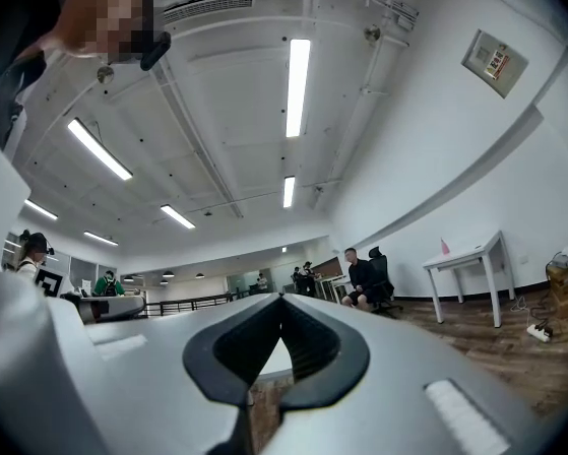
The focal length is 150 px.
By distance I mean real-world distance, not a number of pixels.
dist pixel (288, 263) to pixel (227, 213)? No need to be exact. My estimate is 325 cm.
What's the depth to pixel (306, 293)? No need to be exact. Maybe 542 cm.
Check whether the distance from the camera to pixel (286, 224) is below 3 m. no
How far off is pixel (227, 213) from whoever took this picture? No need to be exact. It's 477 cm away.
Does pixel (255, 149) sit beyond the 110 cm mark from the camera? yes
